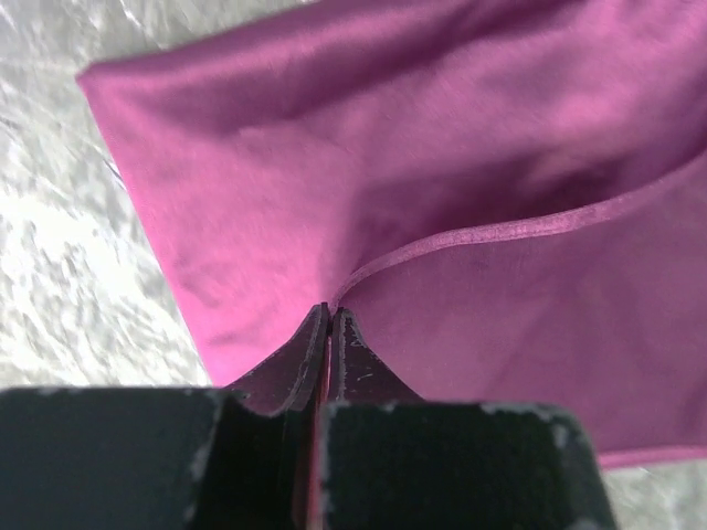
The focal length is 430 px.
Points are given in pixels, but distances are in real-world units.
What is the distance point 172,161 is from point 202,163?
0.01 metres

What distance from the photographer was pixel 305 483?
0.06 meters

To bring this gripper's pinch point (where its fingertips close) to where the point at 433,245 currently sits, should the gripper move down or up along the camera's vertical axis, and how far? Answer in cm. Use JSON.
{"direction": "up", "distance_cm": 2.7}

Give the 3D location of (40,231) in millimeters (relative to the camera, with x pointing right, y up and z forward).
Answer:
(-147, 17, 202)

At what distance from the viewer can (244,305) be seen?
20.3 cm

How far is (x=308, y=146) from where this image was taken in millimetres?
178

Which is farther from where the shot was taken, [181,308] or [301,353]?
[181,308]

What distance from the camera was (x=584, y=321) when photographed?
197 millimetres

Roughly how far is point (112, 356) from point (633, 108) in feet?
0.86

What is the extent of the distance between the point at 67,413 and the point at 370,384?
5.7cm

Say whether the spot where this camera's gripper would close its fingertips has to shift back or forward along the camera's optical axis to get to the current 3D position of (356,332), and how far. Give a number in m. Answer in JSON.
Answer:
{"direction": "back", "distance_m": 0.032}

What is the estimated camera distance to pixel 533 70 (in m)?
0.16

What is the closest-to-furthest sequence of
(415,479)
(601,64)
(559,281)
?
(415,479), (601,64), (559,281)

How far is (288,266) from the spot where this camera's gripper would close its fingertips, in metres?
0.06

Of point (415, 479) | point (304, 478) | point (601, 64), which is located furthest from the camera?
point (601, 64)

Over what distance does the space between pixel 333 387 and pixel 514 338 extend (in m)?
0.14

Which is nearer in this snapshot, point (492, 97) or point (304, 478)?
point (304, 478)

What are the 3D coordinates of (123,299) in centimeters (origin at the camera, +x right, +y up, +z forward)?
(-11.2, -1.6, 21.1)

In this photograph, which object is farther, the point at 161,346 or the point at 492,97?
the point at 161,346

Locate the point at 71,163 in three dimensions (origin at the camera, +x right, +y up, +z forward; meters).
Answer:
(-0.125, 0.046, 0.190)

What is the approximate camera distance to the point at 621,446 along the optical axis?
21.4cm

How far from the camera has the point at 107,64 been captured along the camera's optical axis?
0.571 ft

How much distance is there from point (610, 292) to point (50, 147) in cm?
25.7

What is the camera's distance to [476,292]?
0.628ft

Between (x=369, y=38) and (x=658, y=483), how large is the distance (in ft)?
0.85

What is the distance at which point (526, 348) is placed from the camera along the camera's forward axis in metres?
0.20

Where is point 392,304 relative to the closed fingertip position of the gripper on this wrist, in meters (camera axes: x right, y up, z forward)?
(0.024, 0.002, 0.041)
